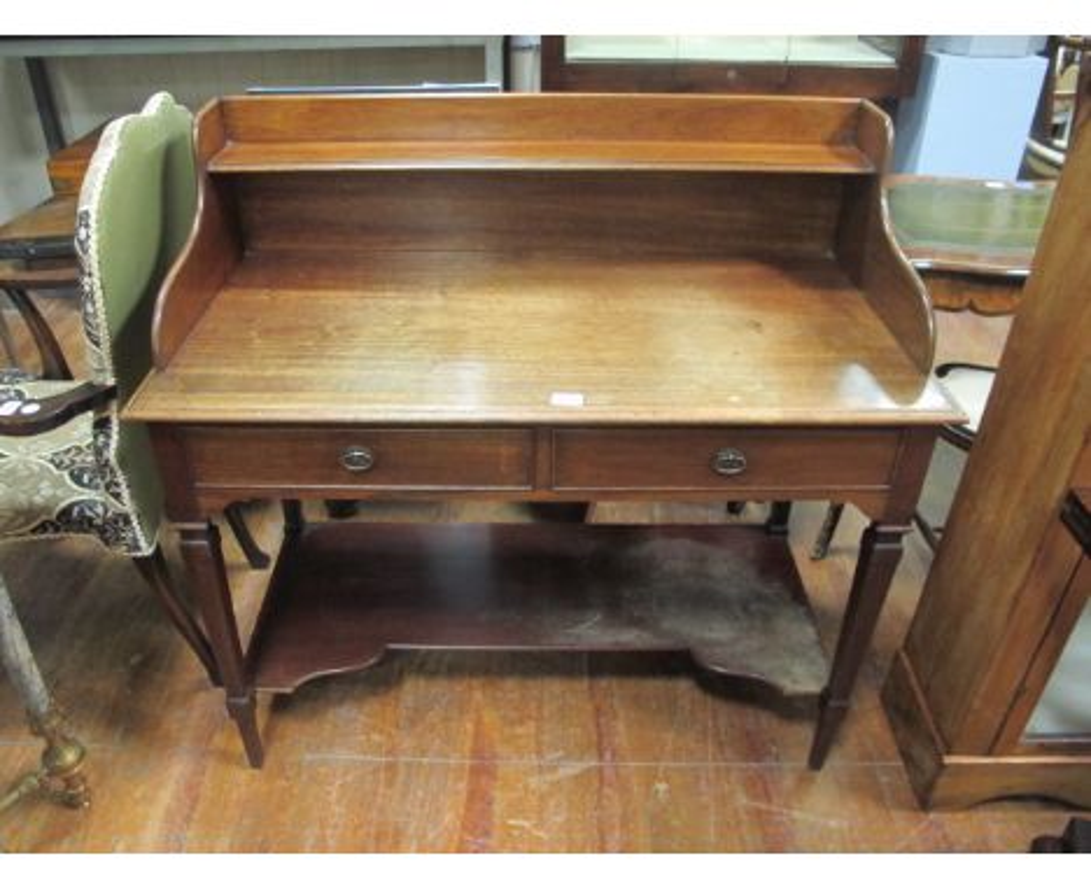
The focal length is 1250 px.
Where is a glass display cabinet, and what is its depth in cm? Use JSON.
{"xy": [733, 64], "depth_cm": 280.7}
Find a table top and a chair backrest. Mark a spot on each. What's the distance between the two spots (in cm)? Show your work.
Table top: pixel (542, 341), depth ≈ 155.6 cm
Chair backrest: pixel (134, 276), depth ≈ 161.8 cm
Gap across the image ≈ 53.6 cm
Depth gap = 161.8 - 155.6 = 6.2 cm
Distance = sqrt(gap across the image^2 + depth gap^2) = sqrt(53.6^2 + 6.2^2) = 54.0 cm
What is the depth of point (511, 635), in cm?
186.4
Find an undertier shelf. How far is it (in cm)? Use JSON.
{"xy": [537, 598], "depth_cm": 193.7}
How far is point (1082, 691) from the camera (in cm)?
169.2
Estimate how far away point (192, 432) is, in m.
1.467
